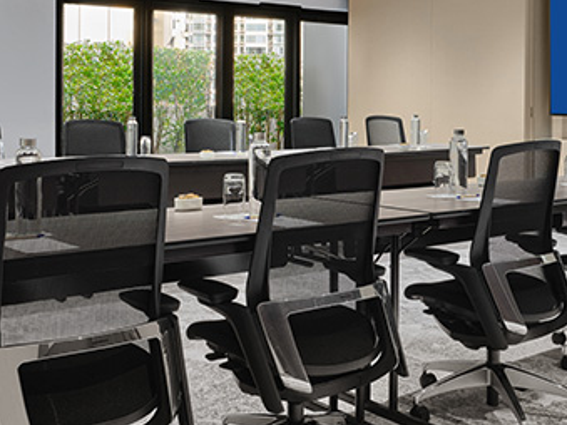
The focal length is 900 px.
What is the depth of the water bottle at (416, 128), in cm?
824.2
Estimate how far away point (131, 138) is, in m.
5.990
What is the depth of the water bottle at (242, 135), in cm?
696.5
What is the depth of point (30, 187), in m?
2.162
